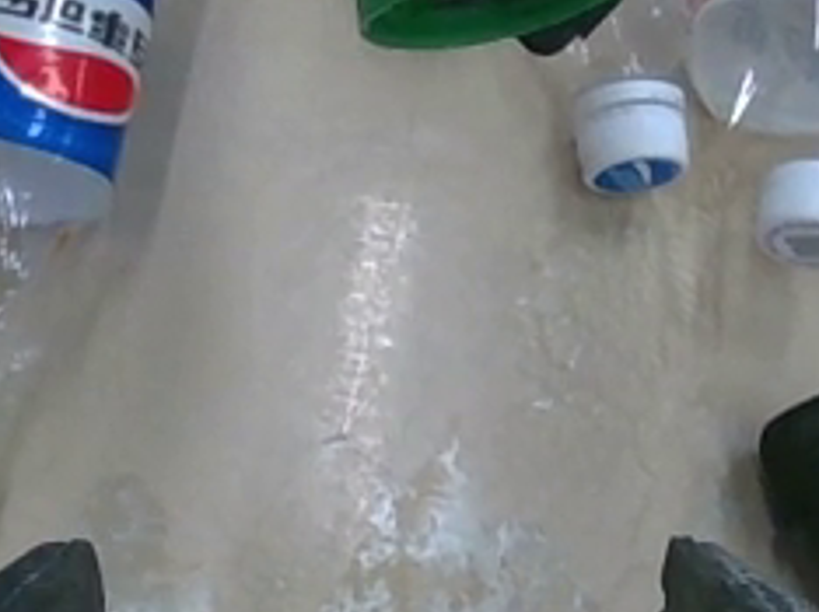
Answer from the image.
Input: Ignoring the half of the frame that the white cap at pixel (631, 134) is missing from, which half remains to look at, left or right?
Output: right
Input: If you had to point to where the white cap at pixel (631, 134) is, would you point right or left of centre?
Output: right
